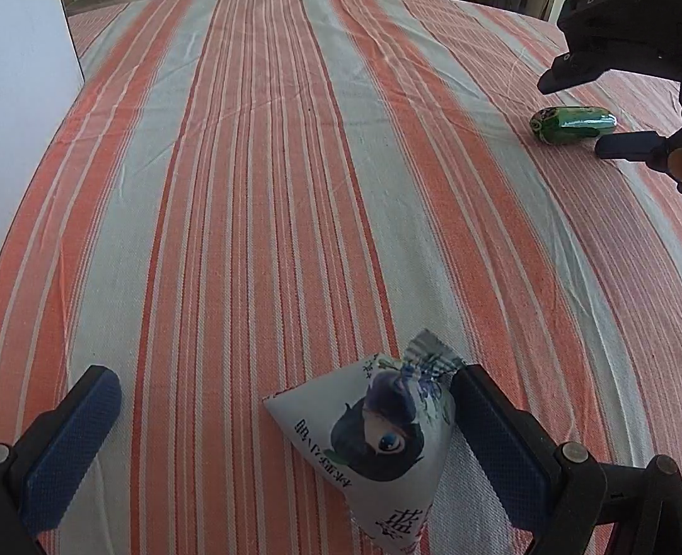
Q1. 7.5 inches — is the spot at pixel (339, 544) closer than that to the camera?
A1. yes

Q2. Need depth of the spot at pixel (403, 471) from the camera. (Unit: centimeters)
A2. 8.0 centimeters

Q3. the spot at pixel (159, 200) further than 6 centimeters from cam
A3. yes

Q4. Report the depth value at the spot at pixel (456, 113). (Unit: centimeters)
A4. 21.2 centimeters

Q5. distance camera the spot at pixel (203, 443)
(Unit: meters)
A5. 0.101 meters

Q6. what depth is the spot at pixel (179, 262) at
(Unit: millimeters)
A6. 133 millimeters

